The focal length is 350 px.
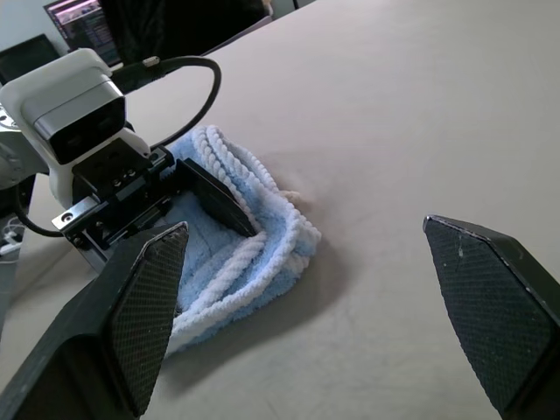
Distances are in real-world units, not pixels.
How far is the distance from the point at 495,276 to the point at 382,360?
7.9cm

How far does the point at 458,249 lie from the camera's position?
0.08m

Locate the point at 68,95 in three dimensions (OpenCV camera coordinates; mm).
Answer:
(-95, -52, 157)

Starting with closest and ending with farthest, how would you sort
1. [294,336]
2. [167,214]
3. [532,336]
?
[532,336] < [294,336] < [167,214]

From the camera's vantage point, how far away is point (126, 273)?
2.63 inches

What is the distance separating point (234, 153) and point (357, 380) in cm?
16.4

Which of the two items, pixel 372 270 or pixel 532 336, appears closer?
pixel 532 336

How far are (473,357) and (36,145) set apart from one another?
20.5 cm

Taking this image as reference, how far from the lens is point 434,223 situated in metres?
0.10

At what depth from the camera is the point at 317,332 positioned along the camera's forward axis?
0.502ft

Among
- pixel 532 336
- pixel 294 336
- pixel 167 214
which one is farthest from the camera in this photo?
pixel 167 214

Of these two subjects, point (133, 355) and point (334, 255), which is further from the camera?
point (334, 255)

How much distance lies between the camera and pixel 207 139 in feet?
0.81

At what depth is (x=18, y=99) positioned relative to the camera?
0.15m

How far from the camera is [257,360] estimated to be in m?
0.15

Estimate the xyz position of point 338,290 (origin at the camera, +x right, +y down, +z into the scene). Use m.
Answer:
(0.030, 0.039, 0.164)

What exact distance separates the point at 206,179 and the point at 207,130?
0.05 meters

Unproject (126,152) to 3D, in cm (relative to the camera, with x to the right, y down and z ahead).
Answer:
(-9.1, -3.5, 21.1)

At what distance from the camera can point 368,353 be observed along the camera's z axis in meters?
0.14

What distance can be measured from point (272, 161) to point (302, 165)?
29 millimetres

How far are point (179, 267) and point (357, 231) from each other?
0.376ft

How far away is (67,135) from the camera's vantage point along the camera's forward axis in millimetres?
163
